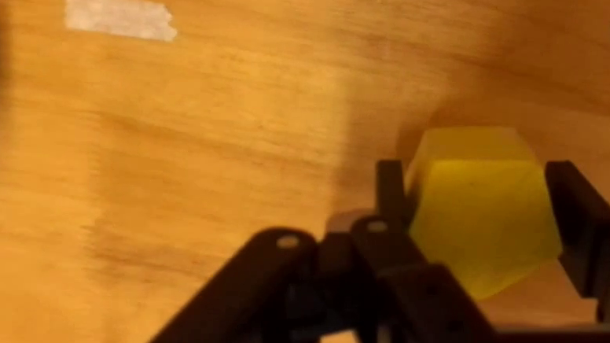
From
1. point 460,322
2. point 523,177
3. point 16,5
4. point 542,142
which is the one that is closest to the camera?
point 460,322

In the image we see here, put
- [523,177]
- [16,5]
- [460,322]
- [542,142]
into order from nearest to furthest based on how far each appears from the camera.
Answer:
[460,322] < [523,177] < [542,142] < [16,5]

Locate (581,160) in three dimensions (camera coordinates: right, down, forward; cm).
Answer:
(9.2, -0.4, 18.2)

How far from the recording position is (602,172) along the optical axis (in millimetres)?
181

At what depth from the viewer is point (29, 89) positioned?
0.23 metres

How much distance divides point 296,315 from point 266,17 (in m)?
0.11

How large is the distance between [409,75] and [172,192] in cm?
9.9

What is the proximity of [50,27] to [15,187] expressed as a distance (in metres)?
0.07

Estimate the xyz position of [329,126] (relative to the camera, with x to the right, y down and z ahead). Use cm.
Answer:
(0.9, -1.6, 20.1)

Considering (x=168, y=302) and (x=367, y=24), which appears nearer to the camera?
(x=367, y=24)

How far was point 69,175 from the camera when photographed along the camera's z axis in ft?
0.77

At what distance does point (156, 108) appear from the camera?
0.712ft

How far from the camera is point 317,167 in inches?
8.14

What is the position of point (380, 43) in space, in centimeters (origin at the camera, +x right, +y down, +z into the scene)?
(2.5, -4.2, 18.8)

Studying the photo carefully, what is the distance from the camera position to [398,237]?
12.1 centimetres

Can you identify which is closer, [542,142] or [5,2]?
[542,142]

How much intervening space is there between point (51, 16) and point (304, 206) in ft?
0.37

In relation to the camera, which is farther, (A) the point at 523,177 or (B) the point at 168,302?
(B) the point at 168,302

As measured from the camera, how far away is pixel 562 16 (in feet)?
0.56

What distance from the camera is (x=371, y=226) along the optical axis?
12.5cm

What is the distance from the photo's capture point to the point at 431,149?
15.0 cm

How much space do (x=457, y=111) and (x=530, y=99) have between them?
0.02 m

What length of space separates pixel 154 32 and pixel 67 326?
0.425 ft
